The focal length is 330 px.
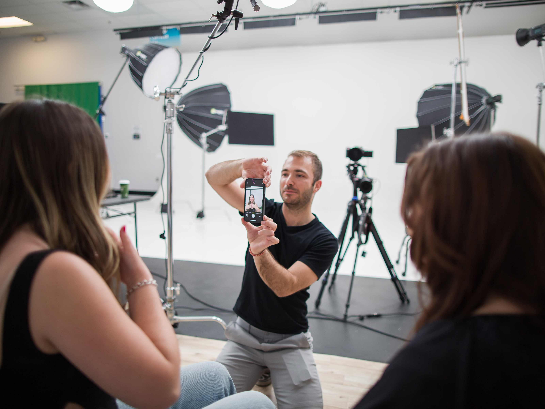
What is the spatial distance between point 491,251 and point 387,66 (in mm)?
6202

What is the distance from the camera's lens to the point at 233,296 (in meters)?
2.50

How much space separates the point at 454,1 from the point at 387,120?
1.93m

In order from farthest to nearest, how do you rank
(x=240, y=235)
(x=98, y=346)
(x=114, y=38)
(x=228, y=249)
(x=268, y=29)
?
(x=114, y=38) → (x=268, y=29) → (x=240, y=235) → (x=228, y=249) → (x=98, y=346)

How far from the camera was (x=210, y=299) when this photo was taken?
8.01 ft

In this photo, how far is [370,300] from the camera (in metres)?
2.50

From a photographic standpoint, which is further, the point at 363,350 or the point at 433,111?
the point at 433,111

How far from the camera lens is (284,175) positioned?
158 centimetres

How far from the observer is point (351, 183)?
6.14 m

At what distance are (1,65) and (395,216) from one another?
8.42 m

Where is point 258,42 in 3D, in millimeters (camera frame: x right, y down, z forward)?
(-254, -3045, 6152)

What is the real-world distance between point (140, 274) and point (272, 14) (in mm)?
5619

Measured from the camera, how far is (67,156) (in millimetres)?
544

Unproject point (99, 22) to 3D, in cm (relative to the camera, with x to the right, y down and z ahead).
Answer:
(-326, -344, 619)

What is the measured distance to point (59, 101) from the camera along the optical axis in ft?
1.89

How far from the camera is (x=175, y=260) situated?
11.0ft

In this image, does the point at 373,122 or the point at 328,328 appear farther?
the point at 373,122

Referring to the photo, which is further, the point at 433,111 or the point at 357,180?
the point at 433,111

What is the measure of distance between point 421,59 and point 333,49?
1549 millimetres

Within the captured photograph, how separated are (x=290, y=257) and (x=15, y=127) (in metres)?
1.07

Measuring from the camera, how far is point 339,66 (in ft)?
19.8

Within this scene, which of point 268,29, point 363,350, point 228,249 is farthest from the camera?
point 268,29

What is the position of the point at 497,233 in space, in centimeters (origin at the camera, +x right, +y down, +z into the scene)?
(30, 4, 44)
